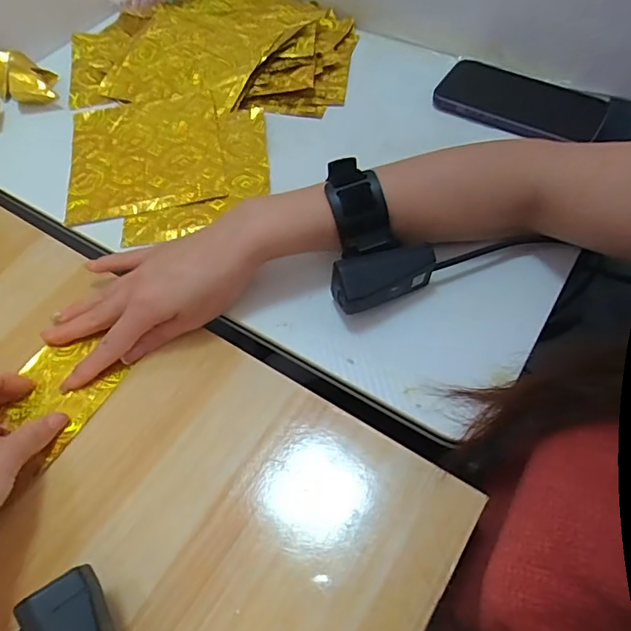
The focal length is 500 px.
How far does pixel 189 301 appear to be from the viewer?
0.33 m

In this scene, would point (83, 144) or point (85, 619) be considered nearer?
point (85, 619)

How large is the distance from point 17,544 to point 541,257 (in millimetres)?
389

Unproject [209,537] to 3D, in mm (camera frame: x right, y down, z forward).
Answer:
(-61, 128, 290)

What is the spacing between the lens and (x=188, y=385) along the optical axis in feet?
1.13

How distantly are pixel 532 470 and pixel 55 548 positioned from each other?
271 millimetres

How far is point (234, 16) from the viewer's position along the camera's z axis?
1.797ft

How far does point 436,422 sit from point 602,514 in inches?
4.17

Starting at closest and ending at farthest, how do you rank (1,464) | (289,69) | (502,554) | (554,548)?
(554,548)
(502,554)
(1,464)
(289,69)

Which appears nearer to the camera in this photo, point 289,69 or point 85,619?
point 85,619

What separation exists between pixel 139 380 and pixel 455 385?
212 millimetres

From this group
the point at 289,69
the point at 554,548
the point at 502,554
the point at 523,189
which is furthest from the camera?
the point at 289,69

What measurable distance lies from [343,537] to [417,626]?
0.186 feet

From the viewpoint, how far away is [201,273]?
0.33 metres

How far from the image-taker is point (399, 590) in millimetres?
270

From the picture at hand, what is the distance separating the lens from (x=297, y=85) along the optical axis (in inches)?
19.47

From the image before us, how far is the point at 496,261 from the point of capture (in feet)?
1.23

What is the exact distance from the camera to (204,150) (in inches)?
18.03

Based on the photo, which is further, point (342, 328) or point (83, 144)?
point (83, 144)

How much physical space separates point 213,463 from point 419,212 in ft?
0.70

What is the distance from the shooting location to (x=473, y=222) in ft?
1.15

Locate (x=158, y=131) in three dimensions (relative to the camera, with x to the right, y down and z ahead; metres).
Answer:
(-0.149, -0.175, 0.479)

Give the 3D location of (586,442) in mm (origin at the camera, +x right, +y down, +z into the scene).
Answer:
(134, 63, 248)
